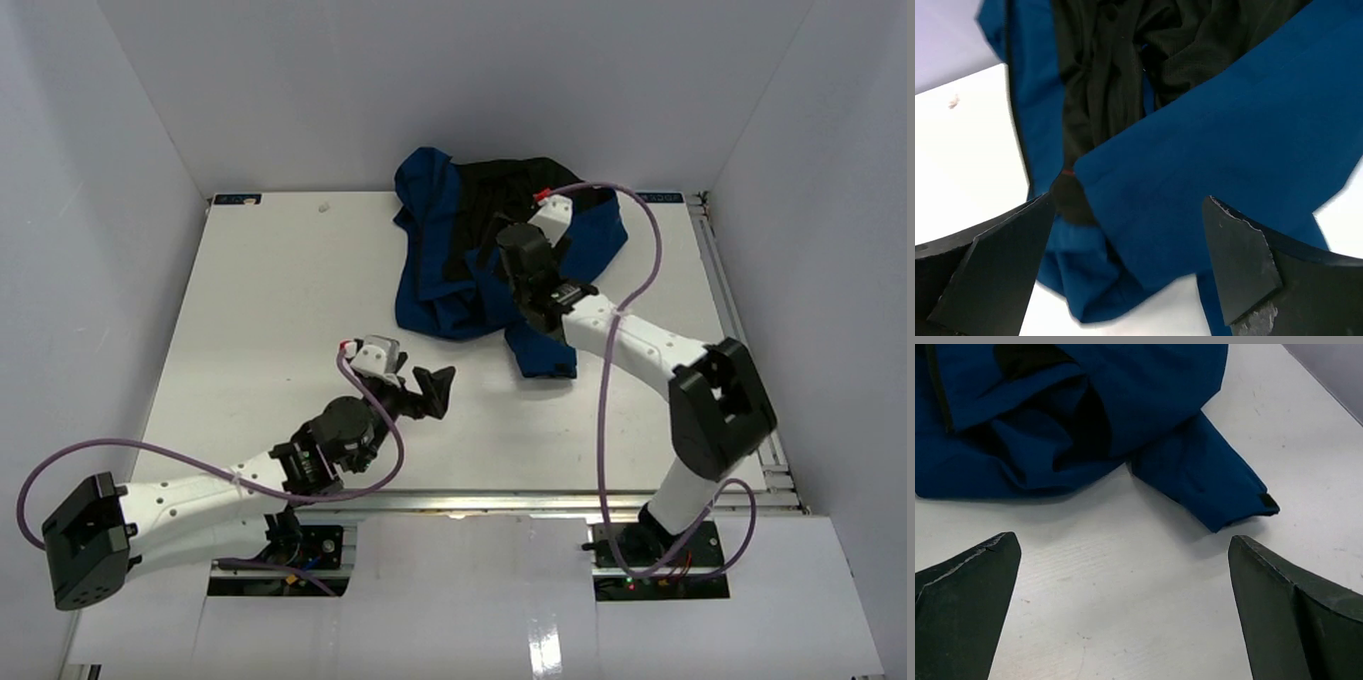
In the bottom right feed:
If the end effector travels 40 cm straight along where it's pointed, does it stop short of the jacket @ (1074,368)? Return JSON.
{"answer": false}
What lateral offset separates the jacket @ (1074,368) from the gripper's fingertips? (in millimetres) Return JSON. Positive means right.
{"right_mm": -50}
